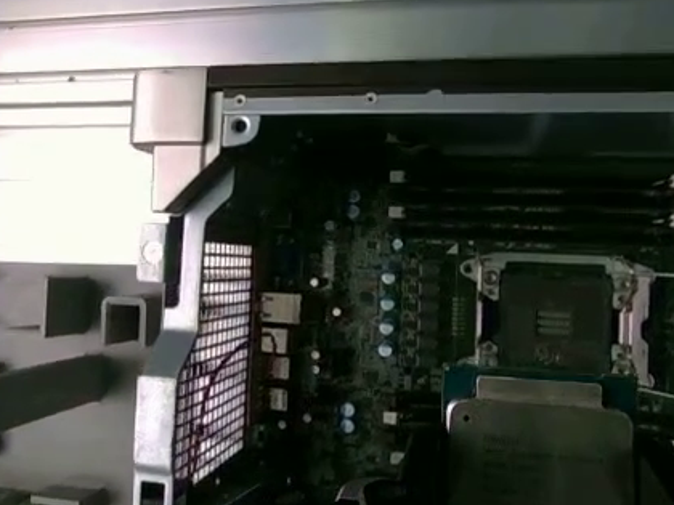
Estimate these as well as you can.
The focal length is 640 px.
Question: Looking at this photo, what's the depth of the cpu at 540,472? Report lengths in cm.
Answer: 15.7

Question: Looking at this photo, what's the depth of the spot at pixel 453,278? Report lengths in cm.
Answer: 36.4

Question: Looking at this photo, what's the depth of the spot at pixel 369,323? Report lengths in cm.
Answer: 37.4

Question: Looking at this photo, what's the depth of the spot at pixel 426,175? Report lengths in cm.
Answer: 36.4

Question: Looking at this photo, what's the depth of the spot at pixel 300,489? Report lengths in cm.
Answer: 38.4

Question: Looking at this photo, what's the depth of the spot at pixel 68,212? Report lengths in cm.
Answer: 44.9

